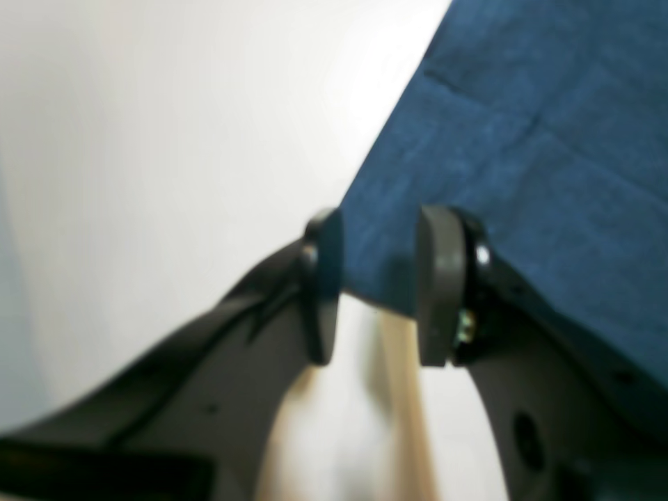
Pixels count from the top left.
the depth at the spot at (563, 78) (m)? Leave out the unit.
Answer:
0.134
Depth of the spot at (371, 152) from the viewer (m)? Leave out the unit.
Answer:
0.145
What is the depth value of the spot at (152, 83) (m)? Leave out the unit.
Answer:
0.161
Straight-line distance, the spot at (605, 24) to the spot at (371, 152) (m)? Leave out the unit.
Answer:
0.102
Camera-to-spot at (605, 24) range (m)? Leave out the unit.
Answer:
0.131
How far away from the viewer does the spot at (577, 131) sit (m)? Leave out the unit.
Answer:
0.133
